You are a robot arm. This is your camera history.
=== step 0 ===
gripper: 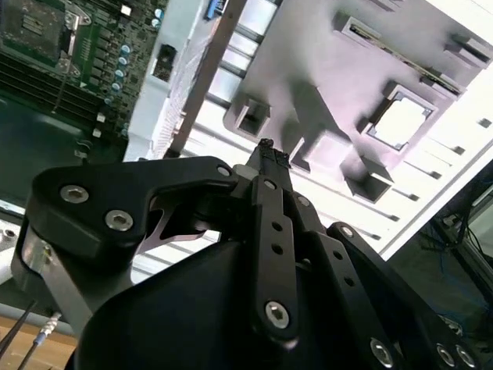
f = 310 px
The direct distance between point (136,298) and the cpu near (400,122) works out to 0.351 meters.
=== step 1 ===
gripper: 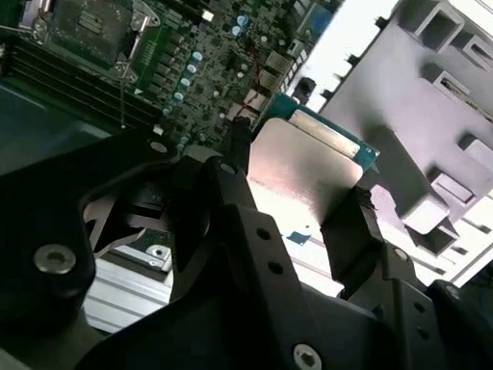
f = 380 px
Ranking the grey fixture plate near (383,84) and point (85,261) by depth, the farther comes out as the grey fixture plate near (383,84).
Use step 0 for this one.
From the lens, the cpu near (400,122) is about 0.340 meters away.
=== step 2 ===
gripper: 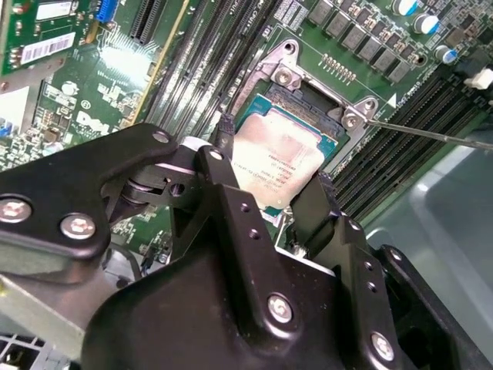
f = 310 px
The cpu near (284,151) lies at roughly 0.141 meters from the camera.
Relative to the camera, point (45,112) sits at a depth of 0.180 meters.
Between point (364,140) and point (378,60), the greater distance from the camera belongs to point (364,140).
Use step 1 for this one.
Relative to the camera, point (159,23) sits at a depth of 0.334 meters.
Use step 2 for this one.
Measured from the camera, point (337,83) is 0.166 meters away.
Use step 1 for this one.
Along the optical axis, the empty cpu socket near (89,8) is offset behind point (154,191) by 0.226 meters.
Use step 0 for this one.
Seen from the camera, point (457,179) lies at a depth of 0.401 meters.
